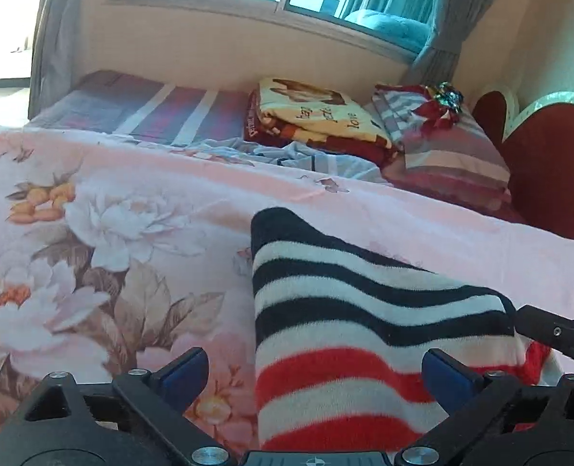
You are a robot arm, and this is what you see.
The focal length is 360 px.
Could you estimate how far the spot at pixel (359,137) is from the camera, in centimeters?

It's about 117.5 cm away.

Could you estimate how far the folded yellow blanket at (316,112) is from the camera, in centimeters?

It's about 122.8 cm away.

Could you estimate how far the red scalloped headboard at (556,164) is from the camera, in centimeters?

It's about 113.4 cm away.

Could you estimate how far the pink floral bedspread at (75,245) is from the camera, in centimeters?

It's about 22.2 cm away.

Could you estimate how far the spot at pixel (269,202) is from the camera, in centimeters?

It's about 32.2 cm away.

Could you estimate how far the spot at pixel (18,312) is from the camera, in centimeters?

It's about 16.6 cm away.

